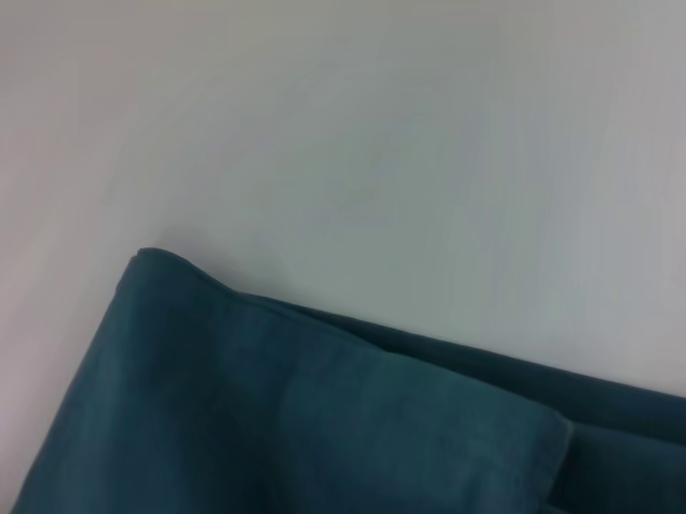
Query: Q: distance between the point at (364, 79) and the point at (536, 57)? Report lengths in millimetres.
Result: 91
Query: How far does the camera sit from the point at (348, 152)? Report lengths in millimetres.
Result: 340
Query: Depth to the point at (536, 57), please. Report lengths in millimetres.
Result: 329
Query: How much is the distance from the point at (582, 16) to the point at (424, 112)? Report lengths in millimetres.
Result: 92
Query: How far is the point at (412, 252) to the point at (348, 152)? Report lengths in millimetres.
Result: 74
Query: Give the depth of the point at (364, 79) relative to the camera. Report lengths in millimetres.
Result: 361
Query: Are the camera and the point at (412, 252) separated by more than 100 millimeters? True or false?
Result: True.
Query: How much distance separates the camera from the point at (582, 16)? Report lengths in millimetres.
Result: 332
